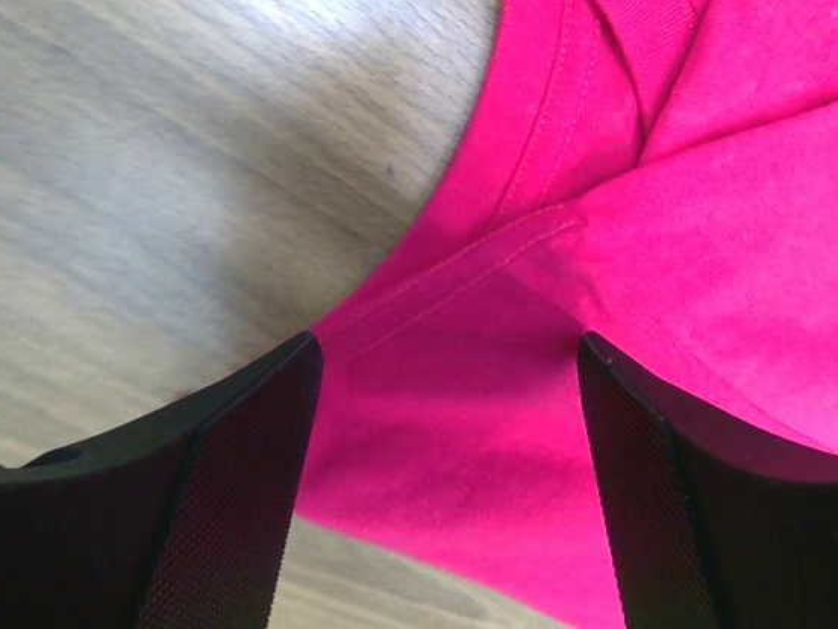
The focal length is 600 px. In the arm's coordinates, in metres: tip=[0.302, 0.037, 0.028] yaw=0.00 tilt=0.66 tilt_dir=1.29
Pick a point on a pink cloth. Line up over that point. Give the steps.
Pink cloth: pixel (700, 175)
Going straight down, the gripper lands at: (442, 328)
Error right in the image ≈ 0.067 m
Error up in the image ≈ 0.039 m
Image right, in the arm's axes = (cos(yaw), sin(yaw)) = (cos(0.00), sin(0.00)) = (1.000, 0.000)
Image up, in the arm's axes = (-sin(yaw), cos(yaw)) = (0.000, 1.000)
Move = error right × image right + error up × image up = 0.067 × (1.000, 0.000) + 0.039 × (0.000, 1.000) = (0.067, 0.039) m
New position = tip + move = (0.302, 0.037) + (0.067, 0.039) = (0.369, 0.076) m
Distance to move = √(0.067² + 0.039²) = 0.078 m
Lined up already (within 0.02 m)? 0.078 ≥ 0.02, so no
